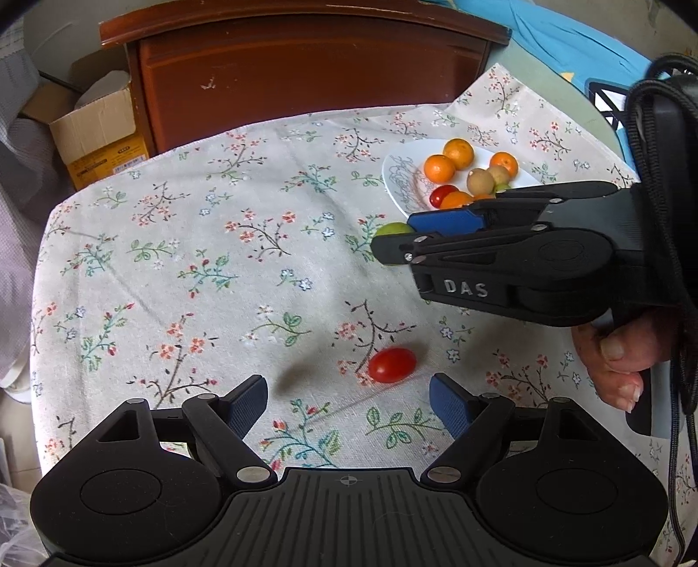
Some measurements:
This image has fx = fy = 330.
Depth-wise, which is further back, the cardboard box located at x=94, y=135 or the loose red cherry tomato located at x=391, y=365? The cardboard box.
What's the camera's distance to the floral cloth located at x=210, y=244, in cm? Around 22 cm.
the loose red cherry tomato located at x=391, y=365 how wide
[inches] Around 1 in.
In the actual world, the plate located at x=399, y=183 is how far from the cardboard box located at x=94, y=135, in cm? Around 40 cm.
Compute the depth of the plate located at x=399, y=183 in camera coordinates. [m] Around 0.27 m.
